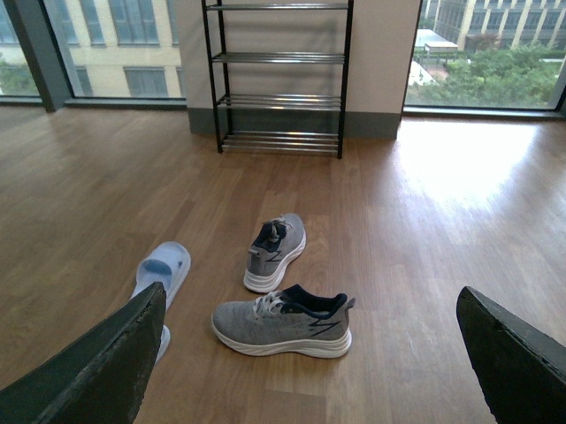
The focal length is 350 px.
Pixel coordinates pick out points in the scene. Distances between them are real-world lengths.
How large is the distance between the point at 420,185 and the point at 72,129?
1.622 meters

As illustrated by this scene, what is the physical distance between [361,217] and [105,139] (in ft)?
4.050

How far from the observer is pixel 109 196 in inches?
45.35

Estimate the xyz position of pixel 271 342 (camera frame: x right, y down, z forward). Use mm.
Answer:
(-22, 223, 621)

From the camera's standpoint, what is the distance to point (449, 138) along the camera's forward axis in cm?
154.5

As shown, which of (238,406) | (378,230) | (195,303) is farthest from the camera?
(378,230)

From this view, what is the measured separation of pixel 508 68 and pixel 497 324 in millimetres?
2070

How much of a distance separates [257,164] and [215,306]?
0.701m

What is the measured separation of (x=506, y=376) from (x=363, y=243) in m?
0.855

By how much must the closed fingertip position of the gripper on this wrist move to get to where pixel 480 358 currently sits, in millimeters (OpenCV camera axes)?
(42, 13, -12)

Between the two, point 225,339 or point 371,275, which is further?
point 371,275

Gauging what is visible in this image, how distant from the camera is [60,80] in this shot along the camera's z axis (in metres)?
1.918

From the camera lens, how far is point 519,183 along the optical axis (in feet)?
3.899

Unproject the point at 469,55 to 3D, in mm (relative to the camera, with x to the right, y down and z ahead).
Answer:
(906, -786, 1700)

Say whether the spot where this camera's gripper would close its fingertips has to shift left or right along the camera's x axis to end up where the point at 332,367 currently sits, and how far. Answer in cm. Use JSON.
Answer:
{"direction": "right", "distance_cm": 8.1}

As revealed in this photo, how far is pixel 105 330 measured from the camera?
77mm

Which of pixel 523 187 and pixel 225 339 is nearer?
pixel 225 339

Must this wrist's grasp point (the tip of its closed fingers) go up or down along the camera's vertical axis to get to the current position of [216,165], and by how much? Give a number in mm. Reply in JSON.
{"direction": "up", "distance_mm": 214}

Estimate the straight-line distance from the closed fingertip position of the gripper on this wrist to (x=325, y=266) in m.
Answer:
0.758

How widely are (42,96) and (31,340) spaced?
5.607ft

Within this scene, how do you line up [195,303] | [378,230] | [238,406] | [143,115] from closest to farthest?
1. [238,406]
2. [195,303]
3. [378,230]
4. [143,115]

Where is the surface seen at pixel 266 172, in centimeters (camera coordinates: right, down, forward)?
(-6.0, -15.8, 127.5)

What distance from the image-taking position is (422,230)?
96.5 centimetres

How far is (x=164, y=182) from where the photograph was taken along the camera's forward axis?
4.023 feet

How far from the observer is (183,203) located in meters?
1.102

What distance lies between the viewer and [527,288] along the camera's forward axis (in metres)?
0.775
